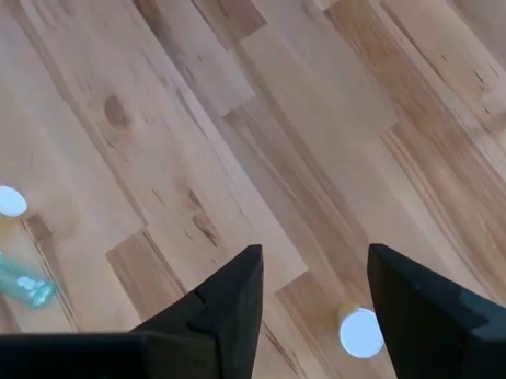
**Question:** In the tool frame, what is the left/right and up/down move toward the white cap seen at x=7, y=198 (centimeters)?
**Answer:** Move the gripper 23.6 centimeters to the left and 4.4 centimeters down.

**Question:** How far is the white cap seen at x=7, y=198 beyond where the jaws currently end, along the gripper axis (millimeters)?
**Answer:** The white cap seen at x=7, y=198 is 167 millimeters ahead.

